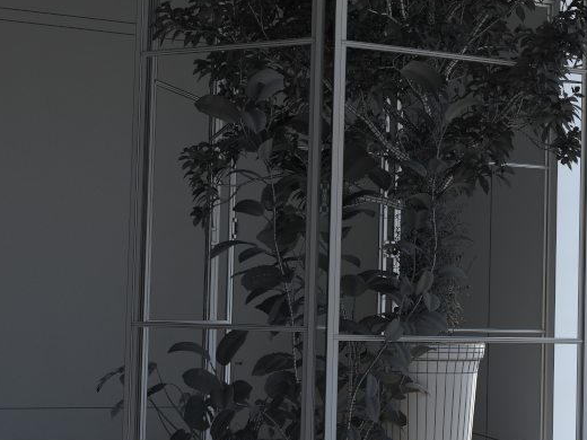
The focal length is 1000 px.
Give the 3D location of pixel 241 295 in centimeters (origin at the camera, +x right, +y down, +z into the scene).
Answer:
(-50, 72, 962)

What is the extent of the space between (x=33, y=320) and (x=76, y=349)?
0.45m

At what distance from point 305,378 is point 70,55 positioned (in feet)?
20.9

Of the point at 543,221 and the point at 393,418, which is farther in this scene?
the point at 543,221

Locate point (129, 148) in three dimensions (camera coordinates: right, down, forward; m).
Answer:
(-1.51, -0.66, 9.46)

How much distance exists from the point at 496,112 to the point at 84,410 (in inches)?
234

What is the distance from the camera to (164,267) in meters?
9.45

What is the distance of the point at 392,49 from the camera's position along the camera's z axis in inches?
153

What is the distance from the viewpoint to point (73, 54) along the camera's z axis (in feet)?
30.9

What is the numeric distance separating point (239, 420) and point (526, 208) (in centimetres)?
384

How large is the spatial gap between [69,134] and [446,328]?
6231mm

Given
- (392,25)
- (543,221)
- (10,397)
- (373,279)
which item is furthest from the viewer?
(10,397)

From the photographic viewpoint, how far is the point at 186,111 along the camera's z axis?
963 cm

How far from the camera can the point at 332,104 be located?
3.81 metres

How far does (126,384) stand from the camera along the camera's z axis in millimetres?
4049

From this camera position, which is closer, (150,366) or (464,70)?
(150,366)

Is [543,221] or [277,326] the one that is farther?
[543,221]

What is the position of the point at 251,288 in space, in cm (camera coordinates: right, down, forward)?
(-20, 33, 488)

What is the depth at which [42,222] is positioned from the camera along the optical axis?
921 cm

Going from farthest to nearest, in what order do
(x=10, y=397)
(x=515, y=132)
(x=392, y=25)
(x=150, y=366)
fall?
(x=10, y=397), (x=515, y=132), (x=150, y=366), (x=392, y=25)

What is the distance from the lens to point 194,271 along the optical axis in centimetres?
952

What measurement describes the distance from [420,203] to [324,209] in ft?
1.19

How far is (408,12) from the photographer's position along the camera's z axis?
4381 mm
